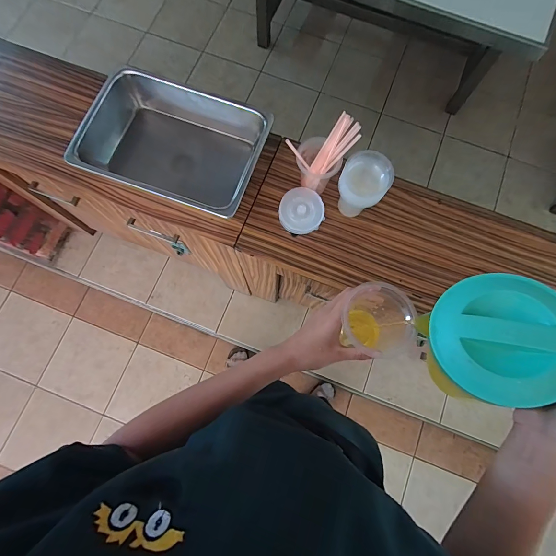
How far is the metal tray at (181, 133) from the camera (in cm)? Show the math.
Edge pixels: (87, 111), (254, 168)
True size ≈ 39.4 cm
Size in the image = √((254 − 87)² + (168 − 111)²) = 176 px
Focal length ≈ 320 px
Distance = focal length × true size ÷ size in the image = 320 × 39.4 ÷ 176 = 71.6 cm
